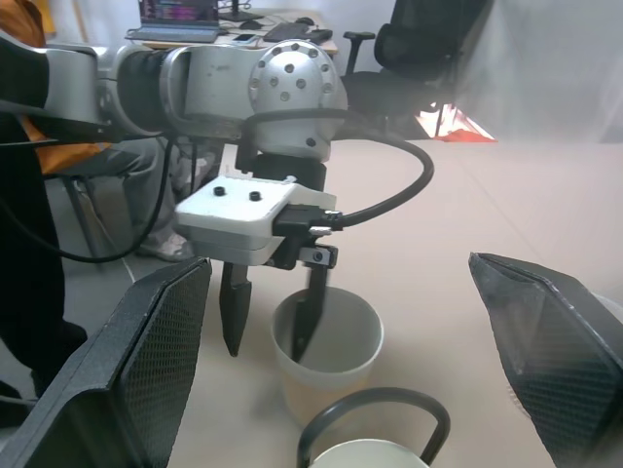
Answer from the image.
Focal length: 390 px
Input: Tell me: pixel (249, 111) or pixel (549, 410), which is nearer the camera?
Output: pixel (549, 410)
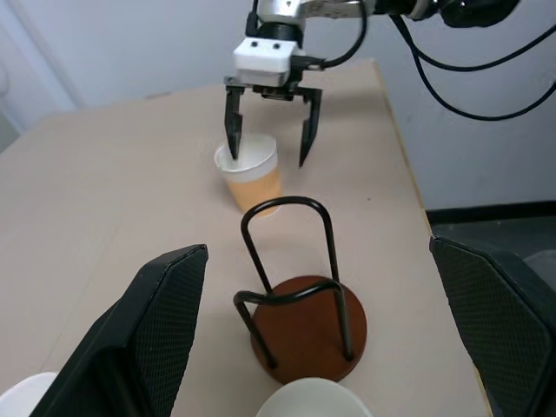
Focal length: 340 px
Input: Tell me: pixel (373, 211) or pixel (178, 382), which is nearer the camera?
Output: pixel (178, 382)
